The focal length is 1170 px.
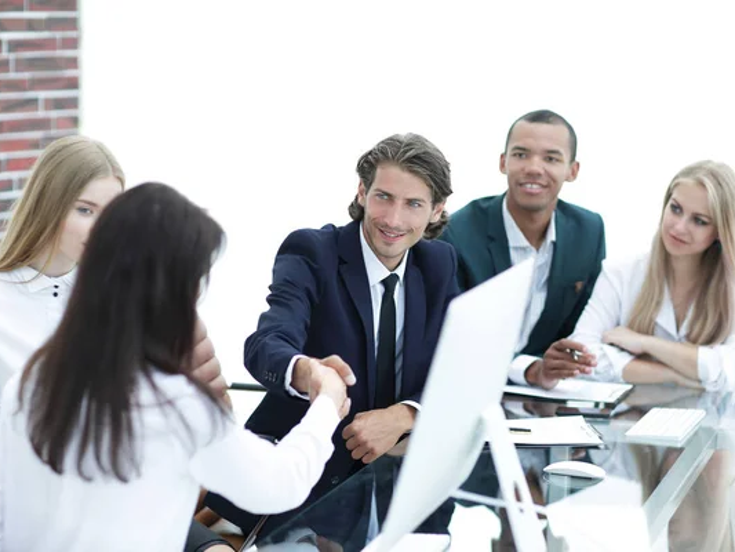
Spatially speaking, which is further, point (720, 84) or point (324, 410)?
point (720, 84)

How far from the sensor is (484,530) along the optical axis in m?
2.09

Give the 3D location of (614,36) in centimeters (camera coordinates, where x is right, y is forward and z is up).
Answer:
(104, 495, 101)

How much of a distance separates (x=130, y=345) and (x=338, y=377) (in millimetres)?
630

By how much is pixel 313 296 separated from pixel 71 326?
1.22 metres

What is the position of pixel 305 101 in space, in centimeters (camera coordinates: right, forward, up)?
(-28, 531, 79)

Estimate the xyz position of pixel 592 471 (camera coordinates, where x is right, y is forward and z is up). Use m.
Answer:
(0.47, 2.43, -0.40)

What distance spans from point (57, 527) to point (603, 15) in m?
3.81

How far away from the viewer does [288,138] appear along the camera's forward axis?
535 centimetres

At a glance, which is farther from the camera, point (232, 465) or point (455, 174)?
point (455, 174)

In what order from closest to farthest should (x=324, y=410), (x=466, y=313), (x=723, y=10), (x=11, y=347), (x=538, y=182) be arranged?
(x=466, y=313) < (x=324, y=410) < (x=11, y=347) < (x=538, y=182) < (x=723, y=10)

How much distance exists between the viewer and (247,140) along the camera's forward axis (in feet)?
17.6

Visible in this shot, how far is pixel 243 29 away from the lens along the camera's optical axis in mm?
5274

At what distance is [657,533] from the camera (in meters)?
2.09

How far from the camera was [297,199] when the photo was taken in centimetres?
538

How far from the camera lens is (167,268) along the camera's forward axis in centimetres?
169

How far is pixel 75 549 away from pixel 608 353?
6.51 ft

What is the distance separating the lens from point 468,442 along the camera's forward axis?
6.10ft

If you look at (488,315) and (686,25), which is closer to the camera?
(488,315)

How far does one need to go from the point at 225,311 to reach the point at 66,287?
266cm

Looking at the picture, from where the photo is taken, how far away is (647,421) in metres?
2.87

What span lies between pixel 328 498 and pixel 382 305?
78 cm

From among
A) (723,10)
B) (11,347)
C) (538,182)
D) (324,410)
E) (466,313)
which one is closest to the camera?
(466,313)
